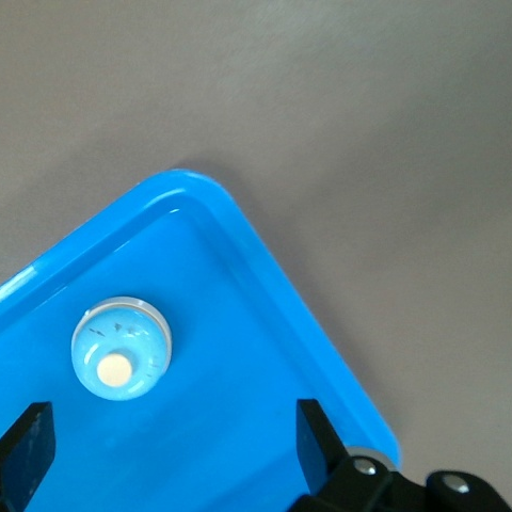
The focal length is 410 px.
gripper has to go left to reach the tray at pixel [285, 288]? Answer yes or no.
No
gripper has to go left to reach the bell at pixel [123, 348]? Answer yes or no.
Yes
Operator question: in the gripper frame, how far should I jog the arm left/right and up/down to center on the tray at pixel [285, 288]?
6.1 cm right, 3.1 cm up
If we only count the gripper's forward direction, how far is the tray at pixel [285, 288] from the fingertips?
8.7 cm
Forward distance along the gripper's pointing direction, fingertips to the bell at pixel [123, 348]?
7.6 cm
